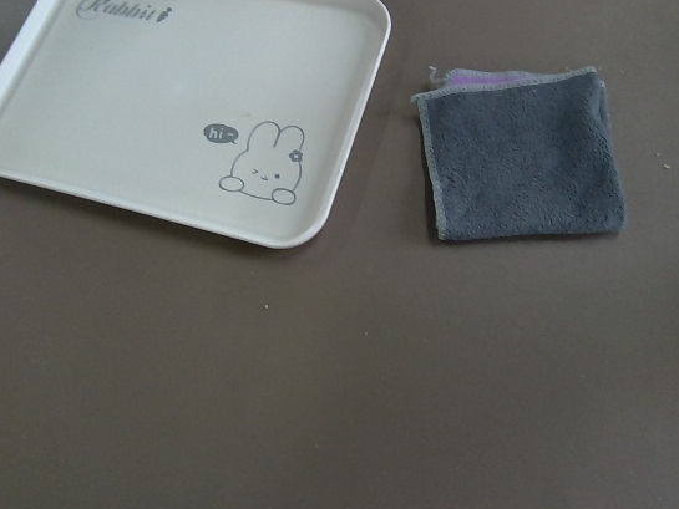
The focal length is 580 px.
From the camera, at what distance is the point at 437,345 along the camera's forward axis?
37.1cm

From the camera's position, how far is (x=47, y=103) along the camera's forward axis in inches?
18.41

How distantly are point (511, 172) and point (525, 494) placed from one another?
20.3cm

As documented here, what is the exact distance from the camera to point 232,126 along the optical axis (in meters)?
0.439

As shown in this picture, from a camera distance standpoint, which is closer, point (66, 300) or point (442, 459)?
point (442, 459)

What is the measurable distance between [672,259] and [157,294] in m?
0.344

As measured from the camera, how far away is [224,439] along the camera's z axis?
1.212 feet

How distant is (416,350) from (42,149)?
329 mm

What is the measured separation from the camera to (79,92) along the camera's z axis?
1.533 ft

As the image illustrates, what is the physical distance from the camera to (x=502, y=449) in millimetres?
348

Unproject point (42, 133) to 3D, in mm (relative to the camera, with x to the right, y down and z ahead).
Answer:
(-238, -97, 459)

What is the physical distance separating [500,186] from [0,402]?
0.370 m

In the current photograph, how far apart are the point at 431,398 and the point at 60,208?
30.6 centimetres

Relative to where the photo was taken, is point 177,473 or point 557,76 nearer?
point 177,473

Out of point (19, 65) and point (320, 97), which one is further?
point (19, 65)

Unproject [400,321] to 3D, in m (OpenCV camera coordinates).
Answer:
(0.040, 0.044, 0.378)

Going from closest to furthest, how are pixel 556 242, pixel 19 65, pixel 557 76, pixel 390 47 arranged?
1. pixel 556 242
2. pixel 557 76
3. pixel 390 47
4. pixel 19 65

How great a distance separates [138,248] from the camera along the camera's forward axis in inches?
16.47

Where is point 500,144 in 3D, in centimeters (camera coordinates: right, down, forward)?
(11.2, -7.6, 39.8)

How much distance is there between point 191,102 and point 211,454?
0.262 metres

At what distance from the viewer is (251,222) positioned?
41.1 centimetres

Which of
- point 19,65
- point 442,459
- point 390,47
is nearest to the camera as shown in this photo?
point 442,459

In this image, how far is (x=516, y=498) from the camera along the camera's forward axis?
0.339 metres
